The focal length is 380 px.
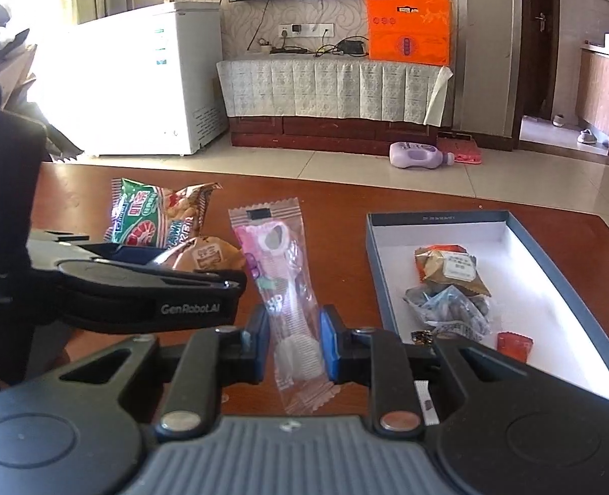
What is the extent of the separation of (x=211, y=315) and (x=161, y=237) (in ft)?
0.658

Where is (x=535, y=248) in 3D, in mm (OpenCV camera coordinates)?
(227, 5, 318)

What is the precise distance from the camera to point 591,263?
356 mm

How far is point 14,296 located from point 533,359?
0.333m

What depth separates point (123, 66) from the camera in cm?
170.0

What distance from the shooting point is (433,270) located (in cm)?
29.2

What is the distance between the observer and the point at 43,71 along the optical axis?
5.479 ft

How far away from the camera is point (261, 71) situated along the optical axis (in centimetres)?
178.4

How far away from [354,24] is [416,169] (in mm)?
962

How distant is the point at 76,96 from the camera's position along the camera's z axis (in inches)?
73.43

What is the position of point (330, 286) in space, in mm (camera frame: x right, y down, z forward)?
(25, 37, 357)

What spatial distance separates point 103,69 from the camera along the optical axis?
1727 millimetres

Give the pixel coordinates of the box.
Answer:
(374, 265)

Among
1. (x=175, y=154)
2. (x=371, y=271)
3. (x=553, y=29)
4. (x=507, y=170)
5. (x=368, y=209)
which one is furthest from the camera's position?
(x=553, y=29)

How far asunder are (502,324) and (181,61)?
1858mm

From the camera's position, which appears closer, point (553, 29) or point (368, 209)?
point (368, 209)

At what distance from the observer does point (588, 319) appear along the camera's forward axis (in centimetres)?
23.2

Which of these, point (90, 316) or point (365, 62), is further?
point (365, 62)
